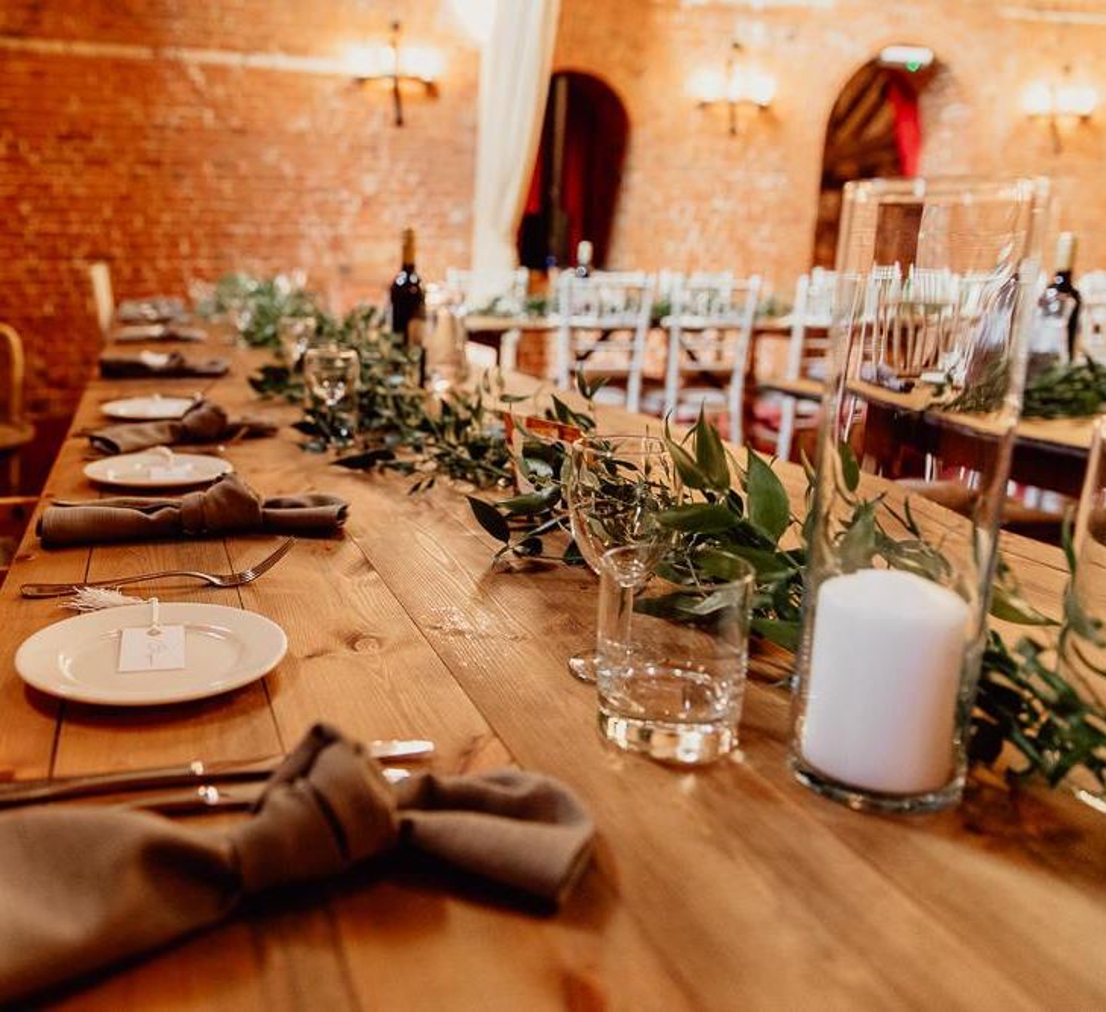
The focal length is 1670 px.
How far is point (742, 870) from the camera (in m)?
0.890
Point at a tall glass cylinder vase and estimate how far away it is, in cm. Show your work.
Position in the image: (911, 484)
Edges: (870, 807), (952, 179)
Size in the image = √((952 - 870)² + (807 - 179)²) = 633 px
Actual size ≈ 36.6 cm
Depth = focal length · actual size / size in the image = 1670 · 36.6 / 633 = 96.6 cm
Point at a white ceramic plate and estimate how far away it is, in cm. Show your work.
Position in the image: (97, 656)
Edges: (15, 665), (285, 647)
Size in the image = √((285 - 15)² + (665 - 647)²) = 271 px
Actual size ≈ 17.5 cm
Depth = focal length · actual size / size in the image = 1670 · 17.5 / 271 = 107.8 cm
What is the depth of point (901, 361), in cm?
100.7
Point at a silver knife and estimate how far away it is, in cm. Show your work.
Position in the image: (213, 798)
Edges: (113, 807), (410, 774)
Size in the image = √((410 - 113)² + (807 - 774)²) = 299 px
Actual size ≈ 16.5 cm
Depth = focal length · actual size / size in the image = 1670 · 16.5 / 299 = 92.2 cm
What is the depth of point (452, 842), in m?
0.872
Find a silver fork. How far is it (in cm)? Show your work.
Position in the image: (147, 577)
Edges: (20, 592), (290, 550)
Size in the image = √((290 - 20)² + (592 - 550)²) = 273 px
Actual size ≈ 20.7 cm
Depth = focal length · actual size / size in the image = 1670 · 20.7 / 273 = 126.6 cm
